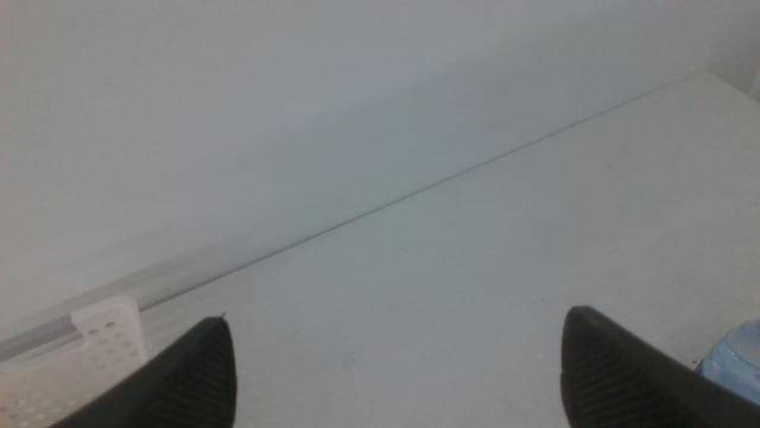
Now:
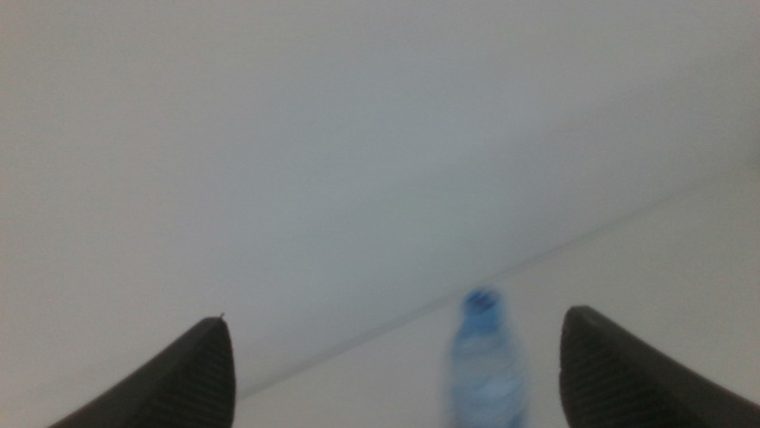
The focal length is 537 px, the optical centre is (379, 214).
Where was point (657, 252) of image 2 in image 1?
[616, 152]
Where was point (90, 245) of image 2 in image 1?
[102, 145]
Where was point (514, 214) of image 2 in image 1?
[492, 115]
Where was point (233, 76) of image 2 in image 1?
out of view
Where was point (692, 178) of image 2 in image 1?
[657, 82]
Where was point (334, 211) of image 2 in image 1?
[327, 112]
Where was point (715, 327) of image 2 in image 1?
[658, 222]
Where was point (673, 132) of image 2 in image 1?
[646, 38]
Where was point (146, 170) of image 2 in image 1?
[152, 73]
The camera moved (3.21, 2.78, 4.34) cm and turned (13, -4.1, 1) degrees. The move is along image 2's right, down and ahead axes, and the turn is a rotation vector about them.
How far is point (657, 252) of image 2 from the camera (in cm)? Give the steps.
In image 1: (616, 152)
Lens distortion: small
Without the rotation = (616, 152) rotated by (-13, 4.1, -1) degrees = (663, 270)
Disparity in y = 270 − 252 = 18 px
Pixels from centre = 270 − 214 = 56 px
Depth = (focal length × move down − pixels from centre × move ahead) ÷ disparity = (537 × 2.78 − 56 × 4.34) ÷ 18 = (1492.86 − 243.04) ÷ 18 = 1249.82 ÷ 18 = 69.4 cm
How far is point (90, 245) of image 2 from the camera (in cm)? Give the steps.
In image 1: (102, 145)
Lens distortion: small
Without the rotation = (102, 145) rotated by (-13, 4.1, -1) degrees = (150, 272)
Disparity in x = 150 − 90 = 60 px
Pixels from centre = 150 − 379 = -229 px
Depth = (focal length × move right − pixels from centre × move ahead) ÷ disparity = (537 × 3.21 − (-229) × 4.34) ÷ 60 = (1723.77 − (-993.86)) ÷ 60 = 2717.63 ÷ 60 = 45.3 cm
